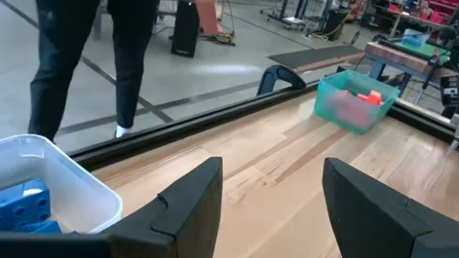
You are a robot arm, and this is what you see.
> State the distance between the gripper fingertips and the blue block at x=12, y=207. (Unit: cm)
about 23.1 cm
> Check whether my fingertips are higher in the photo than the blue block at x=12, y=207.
yes
